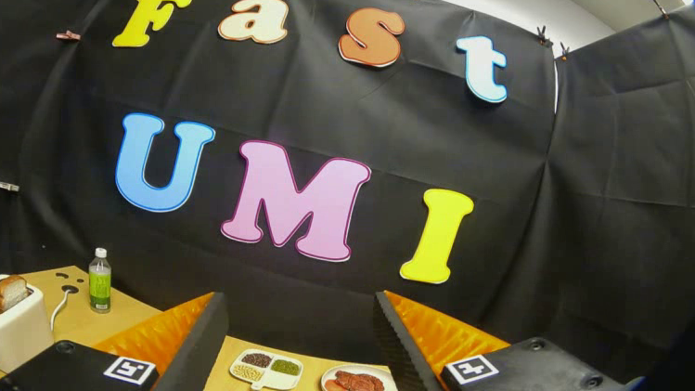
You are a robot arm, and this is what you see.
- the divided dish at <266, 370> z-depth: 0.567 meters
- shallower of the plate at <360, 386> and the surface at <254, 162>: The plate at <360, 386>
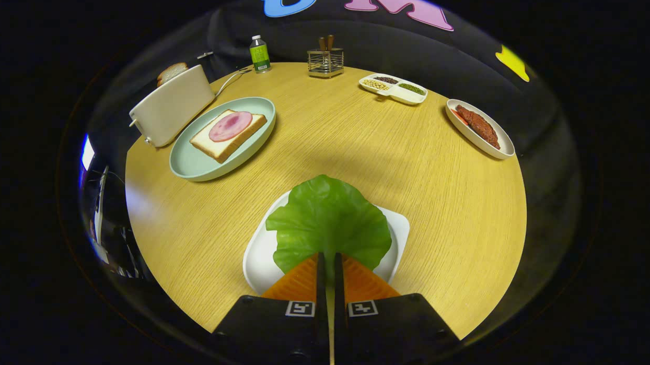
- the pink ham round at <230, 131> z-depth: 0.222 meters
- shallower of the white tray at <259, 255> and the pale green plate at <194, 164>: The white tray
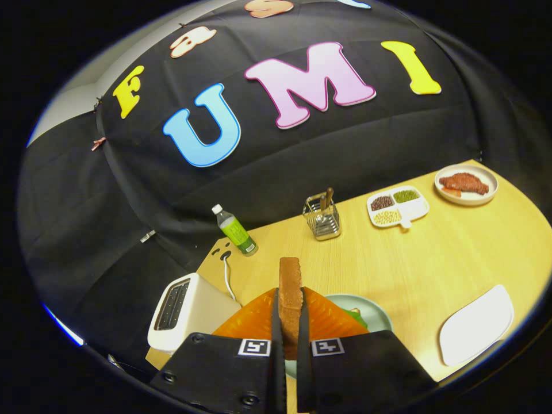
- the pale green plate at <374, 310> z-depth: 0.223 meters
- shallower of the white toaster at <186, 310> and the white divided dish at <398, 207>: The white toaster
